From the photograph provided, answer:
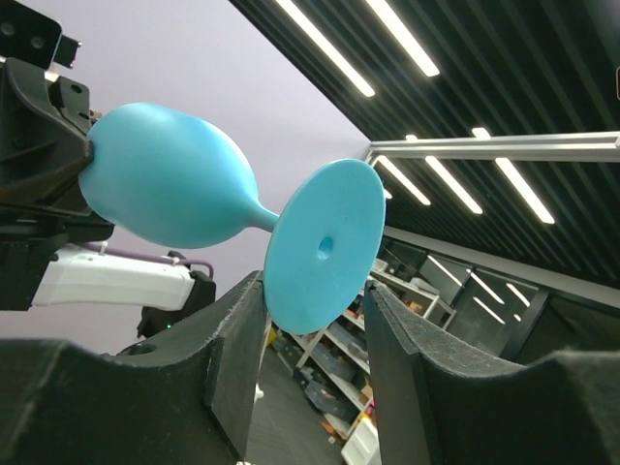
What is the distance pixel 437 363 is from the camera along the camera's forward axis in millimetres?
66

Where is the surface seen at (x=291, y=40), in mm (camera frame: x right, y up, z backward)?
(-212, 1674, -3215)

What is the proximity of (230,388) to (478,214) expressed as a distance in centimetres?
428.3

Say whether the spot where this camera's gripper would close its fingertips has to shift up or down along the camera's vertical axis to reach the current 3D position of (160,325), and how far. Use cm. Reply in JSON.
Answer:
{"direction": "down", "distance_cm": 10.4}

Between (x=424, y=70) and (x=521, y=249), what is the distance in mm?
2508

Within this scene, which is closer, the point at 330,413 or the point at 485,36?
the point at 485,36

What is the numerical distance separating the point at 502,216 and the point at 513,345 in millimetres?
1381

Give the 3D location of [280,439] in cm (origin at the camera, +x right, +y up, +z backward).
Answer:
(-32.4, -185.8, -343.0)

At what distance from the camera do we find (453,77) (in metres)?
2.385

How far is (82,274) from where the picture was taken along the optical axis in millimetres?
381

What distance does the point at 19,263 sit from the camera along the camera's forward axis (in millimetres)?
320

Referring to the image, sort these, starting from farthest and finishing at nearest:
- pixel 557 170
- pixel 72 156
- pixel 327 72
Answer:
pixel 327 72
pixel 557 170
pixel 72 156

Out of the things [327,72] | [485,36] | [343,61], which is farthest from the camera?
[327,72]

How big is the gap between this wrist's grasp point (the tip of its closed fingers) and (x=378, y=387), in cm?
5.6

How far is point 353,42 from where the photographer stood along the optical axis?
2718 millimetres

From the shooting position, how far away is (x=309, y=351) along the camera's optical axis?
212.48 inches

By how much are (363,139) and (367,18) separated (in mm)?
1824

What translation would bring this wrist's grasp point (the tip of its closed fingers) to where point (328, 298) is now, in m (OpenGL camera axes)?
(0.006, -0.007, -0.006)

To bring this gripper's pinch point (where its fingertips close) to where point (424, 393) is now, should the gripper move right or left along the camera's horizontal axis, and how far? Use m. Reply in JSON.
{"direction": "right", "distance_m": 0.018}

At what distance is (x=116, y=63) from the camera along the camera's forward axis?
717 millimetres

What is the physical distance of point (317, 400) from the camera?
4.705 m

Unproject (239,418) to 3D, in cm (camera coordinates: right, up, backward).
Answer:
(-1.9, -4.6, -9.4)

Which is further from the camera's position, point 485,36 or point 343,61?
point 343,61

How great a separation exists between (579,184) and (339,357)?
3.731m

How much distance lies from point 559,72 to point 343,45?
151.2 centimetres

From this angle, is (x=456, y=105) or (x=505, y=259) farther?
(x=505, y=259)

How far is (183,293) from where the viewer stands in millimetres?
488
